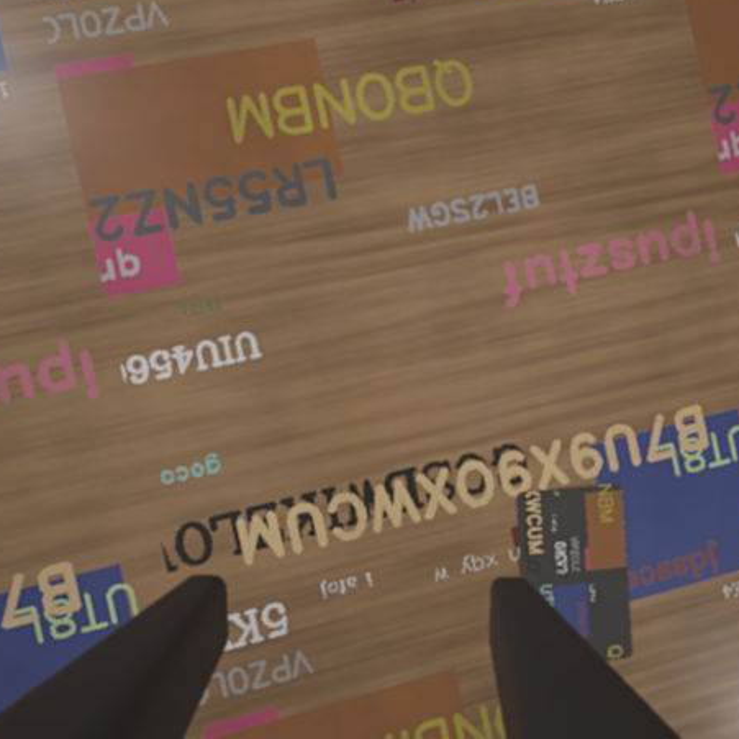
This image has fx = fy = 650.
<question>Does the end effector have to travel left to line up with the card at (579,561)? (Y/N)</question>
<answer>N</answer>
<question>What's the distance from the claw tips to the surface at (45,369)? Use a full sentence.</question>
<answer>Measured at the fingertips, my distance to the surface at (45,369) is 241 mm.</answer>
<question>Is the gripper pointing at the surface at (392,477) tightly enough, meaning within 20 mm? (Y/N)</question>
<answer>N</answer>
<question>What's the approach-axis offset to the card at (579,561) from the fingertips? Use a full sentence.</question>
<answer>Projected onto the approach axis, the distance from the fingertips to the card at (579,561) comes to 194 mm.</answer>
